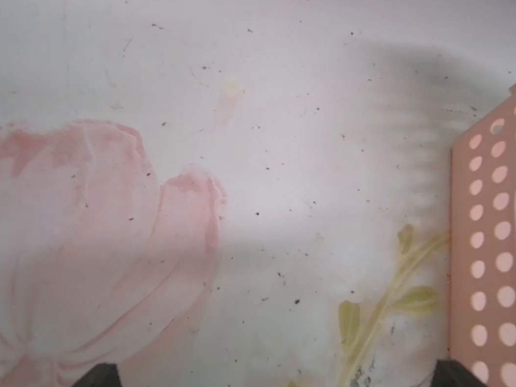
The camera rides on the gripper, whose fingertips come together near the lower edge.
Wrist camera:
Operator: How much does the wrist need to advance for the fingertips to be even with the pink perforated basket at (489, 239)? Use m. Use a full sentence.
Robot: The forward offset of the pink perforated basket at (489, 239) from the gripper's fingertips along the gripper's pointing direction is 0.072 meters.
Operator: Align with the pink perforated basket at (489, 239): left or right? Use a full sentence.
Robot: To reach the pink perforated basket at (489, 239), the hand has to go right.
